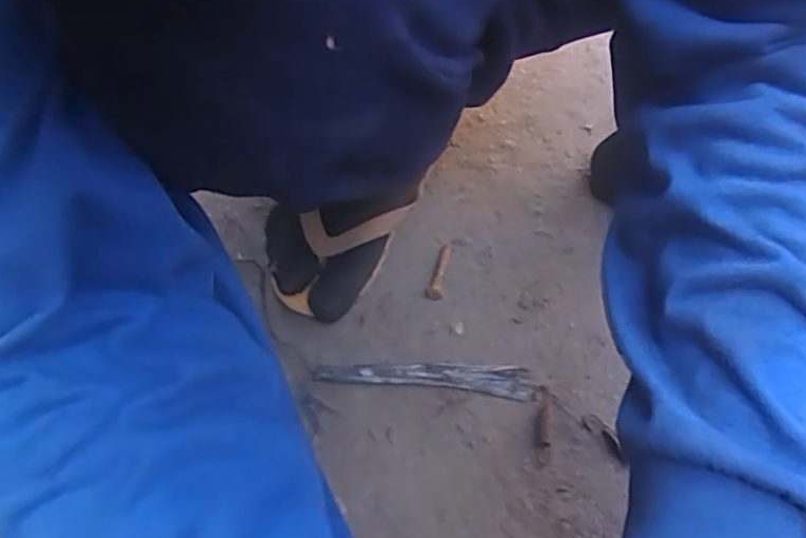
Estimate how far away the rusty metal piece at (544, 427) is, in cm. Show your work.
Edge pixels: (544, 389), (544, 465)
Physical span ≈ 5.4 cm
Span in the image = 465 - 389 = 76 px
Focal length ≈ 650 px
Depth = focal length × physical span / span in the image = 650 × 5.4 / 76 = 46.2 cm
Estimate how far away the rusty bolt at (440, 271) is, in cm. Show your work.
Edge pixels: (445, 243), (432, 300)
Physical span ≈ 4.8 cm
Span in the image = √((445 - 432)² + (300 - 243)²) = 58 px
Depth = focal length × physical span / span in the image = 650 × 4.8 / 58 = 53.8 cm
